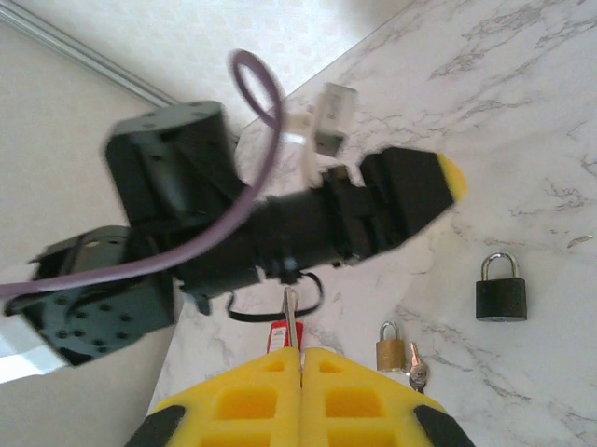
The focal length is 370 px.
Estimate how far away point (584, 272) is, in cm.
22.8
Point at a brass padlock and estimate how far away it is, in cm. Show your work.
Location: (390, 349)
Edge pixels: (376, 347), (404, 345)
Span in pixels = sqrt((404 - 376)^2 + (347 - 345)^2) = 28 px
True span ≈ 2.4 cm
Depth = focal length * true span / span in pixels = 370 * 2.4 / 28 = 31.7 cm
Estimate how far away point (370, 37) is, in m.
0.576
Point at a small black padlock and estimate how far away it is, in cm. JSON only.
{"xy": [500, 297], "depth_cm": 24.9}
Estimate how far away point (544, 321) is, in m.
0.235
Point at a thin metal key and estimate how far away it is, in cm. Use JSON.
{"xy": [420, 370], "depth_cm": 28.7}
